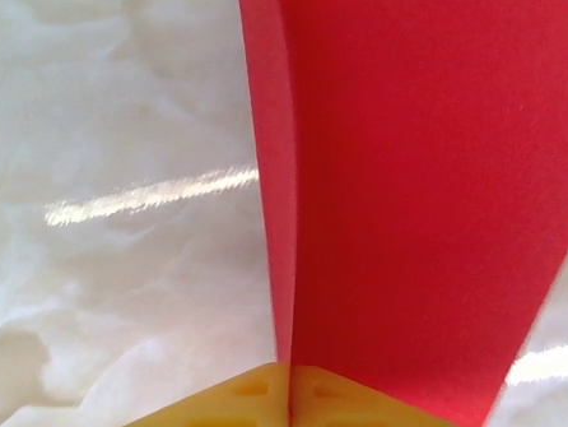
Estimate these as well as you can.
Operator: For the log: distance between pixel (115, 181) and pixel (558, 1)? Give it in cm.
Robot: 11.3 cm.
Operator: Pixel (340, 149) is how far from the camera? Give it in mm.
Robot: 118 mm.
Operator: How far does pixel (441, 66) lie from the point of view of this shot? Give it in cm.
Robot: 11.3 cm.
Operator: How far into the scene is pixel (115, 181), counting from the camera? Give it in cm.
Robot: 12.9 cm.
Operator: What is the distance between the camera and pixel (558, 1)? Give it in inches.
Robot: 4.3 in.
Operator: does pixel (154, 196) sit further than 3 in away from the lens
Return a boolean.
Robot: True
